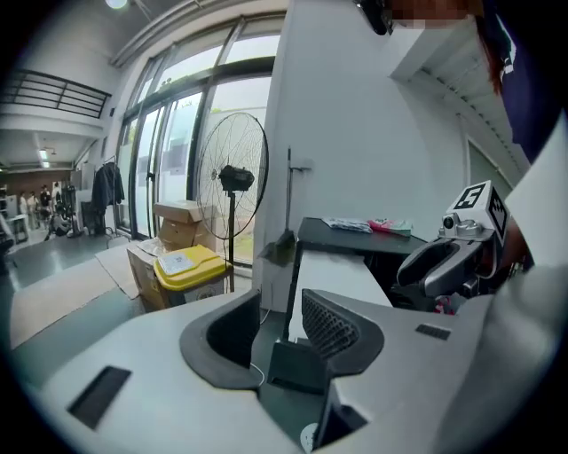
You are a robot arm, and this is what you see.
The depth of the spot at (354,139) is 929 mm.
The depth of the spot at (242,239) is 1726 mm.
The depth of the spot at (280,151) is 1017 mm.
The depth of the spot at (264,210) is 1091 mm.
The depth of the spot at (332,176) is 1006 mm.
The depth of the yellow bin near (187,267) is 615 mm.
